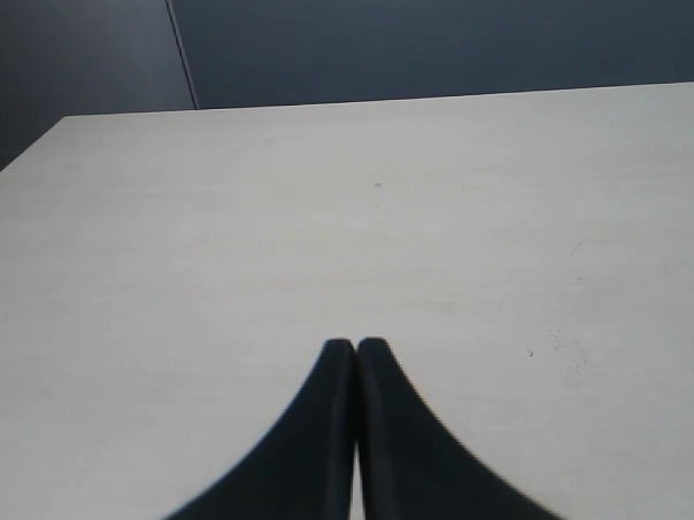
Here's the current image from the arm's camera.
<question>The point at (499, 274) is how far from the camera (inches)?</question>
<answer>Approx. 16.3 in.</answer>
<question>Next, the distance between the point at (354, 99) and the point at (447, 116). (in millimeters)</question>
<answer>Approx. 338 mm.</answer>
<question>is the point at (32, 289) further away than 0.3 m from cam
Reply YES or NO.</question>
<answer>YES.</answer>
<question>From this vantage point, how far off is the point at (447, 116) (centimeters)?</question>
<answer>Approx. 64.4 cm.</answer>
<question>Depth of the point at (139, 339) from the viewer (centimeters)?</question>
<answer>Approx. 39.0 cm.</answer>
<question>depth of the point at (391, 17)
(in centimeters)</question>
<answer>Approx. 85.6 cm.</answer>
